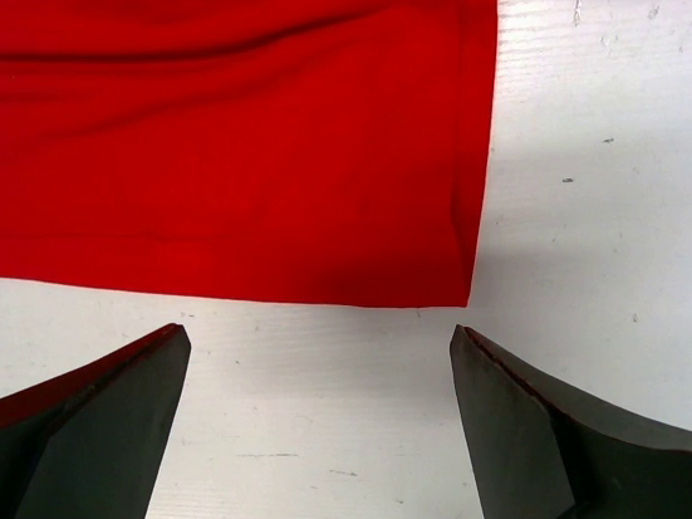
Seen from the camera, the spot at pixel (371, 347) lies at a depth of 10.0 inches.
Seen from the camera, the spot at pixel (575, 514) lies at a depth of 2.8 inches.
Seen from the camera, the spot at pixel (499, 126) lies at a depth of 8.4 inches.
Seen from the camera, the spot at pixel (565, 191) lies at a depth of 8.6 inches.
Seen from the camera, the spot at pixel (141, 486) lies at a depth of 4.5 inches.
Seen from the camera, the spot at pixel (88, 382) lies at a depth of 3.7 inches.
